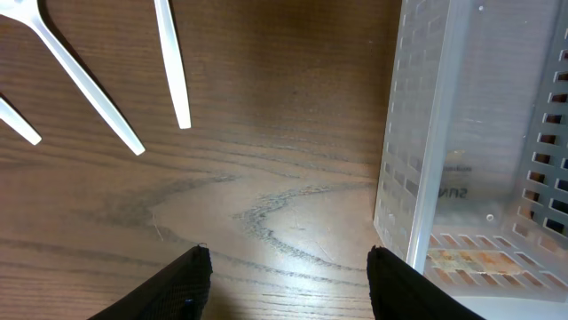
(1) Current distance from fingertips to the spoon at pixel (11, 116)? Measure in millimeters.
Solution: 224
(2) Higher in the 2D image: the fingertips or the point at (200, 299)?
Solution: The fingertips.
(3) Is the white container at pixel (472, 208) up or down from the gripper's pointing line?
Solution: down
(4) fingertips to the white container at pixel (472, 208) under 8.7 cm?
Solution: No.
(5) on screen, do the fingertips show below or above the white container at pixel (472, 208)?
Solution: Below.
